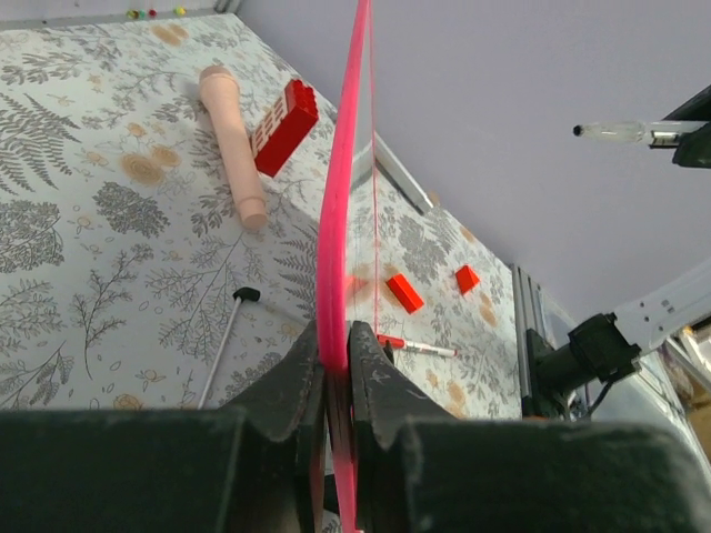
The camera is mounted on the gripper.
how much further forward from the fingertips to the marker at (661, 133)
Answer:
9.3 cm
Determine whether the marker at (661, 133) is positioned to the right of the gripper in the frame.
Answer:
yes
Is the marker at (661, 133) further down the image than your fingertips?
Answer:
no
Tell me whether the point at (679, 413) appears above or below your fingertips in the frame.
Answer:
below
